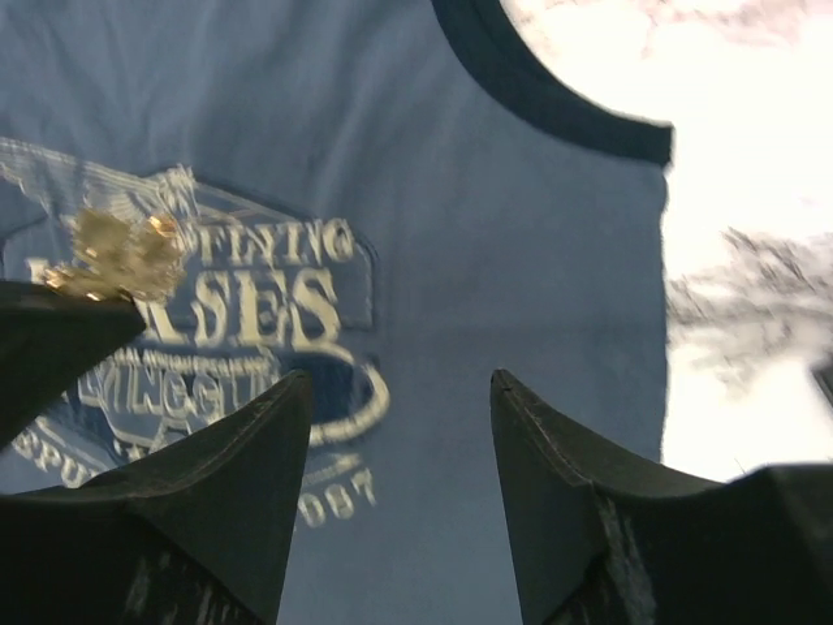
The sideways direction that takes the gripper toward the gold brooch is left.
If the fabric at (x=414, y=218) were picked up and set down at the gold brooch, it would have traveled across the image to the left.
